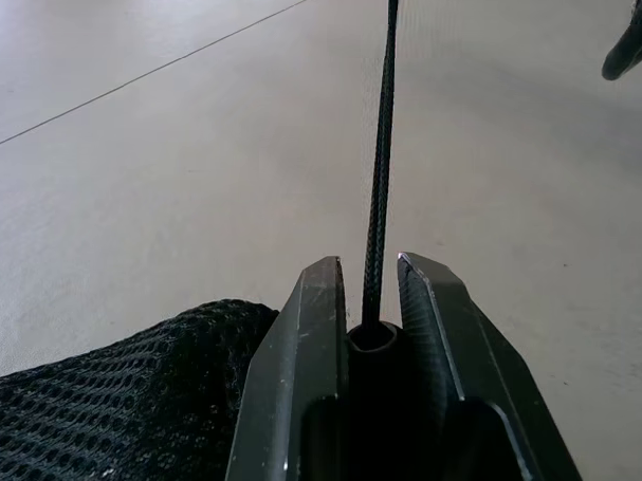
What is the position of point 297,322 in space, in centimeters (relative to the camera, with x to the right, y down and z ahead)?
(-0.4, 1.4, 6.9)

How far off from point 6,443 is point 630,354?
180 mm

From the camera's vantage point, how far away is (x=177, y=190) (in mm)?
195

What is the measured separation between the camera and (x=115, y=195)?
0.644 feet

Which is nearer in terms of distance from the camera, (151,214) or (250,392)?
(250,392)

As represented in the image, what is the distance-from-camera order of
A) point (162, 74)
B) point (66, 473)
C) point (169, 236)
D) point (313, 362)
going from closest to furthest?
point (313, 362), point (66, 473), point (169, 236), point (162, 74)

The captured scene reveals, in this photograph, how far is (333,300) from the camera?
73 mm

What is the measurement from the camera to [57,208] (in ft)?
0.635

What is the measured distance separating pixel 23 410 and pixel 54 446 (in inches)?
0.98

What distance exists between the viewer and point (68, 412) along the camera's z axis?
0.100 m

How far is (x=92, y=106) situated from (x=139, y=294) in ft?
0.460

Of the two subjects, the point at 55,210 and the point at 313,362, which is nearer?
the point at 313,362

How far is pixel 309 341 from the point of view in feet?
0.210

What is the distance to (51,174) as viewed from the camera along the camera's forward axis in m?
0.207

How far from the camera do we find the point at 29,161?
215mm

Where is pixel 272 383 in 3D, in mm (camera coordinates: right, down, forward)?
(-7, 21, 60)

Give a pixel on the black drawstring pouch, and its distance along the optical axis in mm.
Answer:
(126, 402), 92 mm

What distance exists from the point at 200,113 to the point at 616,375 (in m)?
0.220
